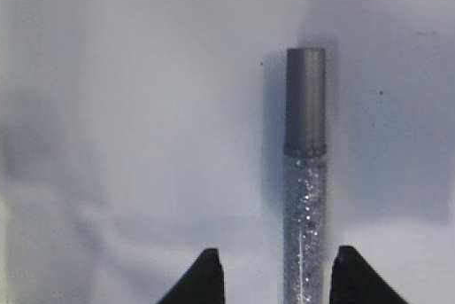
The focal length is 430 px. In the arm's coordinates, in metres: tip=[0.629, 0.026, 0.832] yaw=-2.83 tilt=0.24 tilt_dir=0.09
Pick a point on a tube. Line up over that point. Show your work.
Tube: at (303, 239)
Spot straight below the gripper: (288, 223)
Gap right in the picture ≈ 0.005 m
Gap up in the picture ≈ -0.005 m
Picture right, in the arm's axes = (cos(yaw), sin(yaw)) = (cos(-2.83), sin(-2.83)) = (-0.952, -0.307)
Picture up, in the arm's axes = (-sin(yaw), cos(yaw)) = (0.307, -0.952)
Move = gap right × picture right + gap up × picture up = 0.005 × (-0.952, -0.307) + (-0.005) × (0.307, -0.952) = (-0.006, 0.003) m
New position = tip + move = (0.629, 0.026) + (-0.006, 0.003) = (0.623, 0.029) m
Distance to move = √((-0.006)² + 0.003²) = 0.007 m
Lined up already (within 0.02 m)? 0.007 < 0.02, so yes
